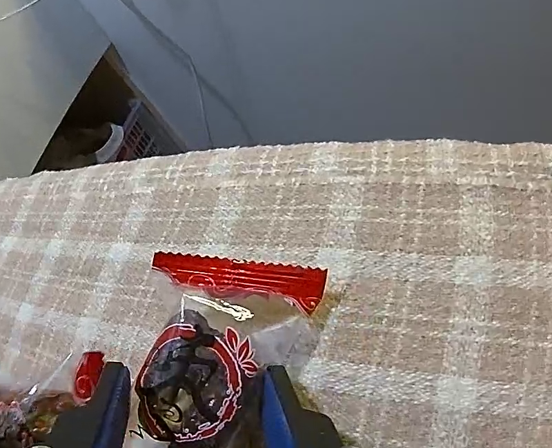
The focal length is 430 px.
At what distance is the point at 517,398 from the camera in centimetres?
10.1

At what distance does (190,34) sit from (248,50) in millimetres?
93

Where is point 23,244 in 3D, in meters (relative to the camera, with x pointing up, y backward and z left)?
(-0.009, -0.217, 0.146)

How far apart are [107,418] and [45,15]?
64.1 cm

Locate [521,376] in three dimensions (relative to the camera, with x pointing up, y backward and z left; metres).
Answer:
(-0.041, -0.104, -0.074)

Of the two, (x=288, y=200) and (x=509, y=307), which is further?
(x=288, y=200)

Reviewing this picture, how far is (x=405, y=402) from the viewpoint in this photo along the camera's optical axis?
0.370 ft

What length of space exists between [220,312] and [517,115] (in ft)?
2.074

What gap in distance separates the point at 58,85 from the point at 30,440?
58.1cm

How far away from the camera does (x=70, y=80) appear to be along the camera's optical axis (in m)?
0.576

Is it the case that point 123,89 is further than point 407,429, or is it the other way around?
point 123,89

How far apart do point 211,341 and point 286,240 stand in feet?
0.185

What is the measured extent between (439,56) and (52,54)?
55.7 centimetres

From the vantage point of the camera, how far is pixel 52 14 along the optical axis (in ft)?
1.737

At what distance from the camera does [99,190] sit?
0.709 ft

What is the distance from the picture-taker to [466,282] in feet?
0.410

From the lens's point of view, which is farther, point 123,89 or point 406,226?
point 123,89

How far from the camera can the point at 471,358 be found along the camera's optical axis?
4.43 inches

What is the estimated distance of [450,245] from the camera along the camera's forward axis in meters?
0.133

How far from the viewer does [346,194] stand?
0.516 ft

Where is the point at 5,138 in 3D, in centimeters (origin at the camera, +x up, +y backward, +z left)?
(12.5, -48.1, 35.4)

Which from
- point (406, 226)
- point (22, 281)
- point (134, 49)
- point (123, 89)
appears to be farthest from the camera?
point (123, 89)

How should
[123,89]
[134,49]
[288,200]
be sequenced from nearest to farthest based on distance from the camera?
[288,200]
[134,49]
[123,89]
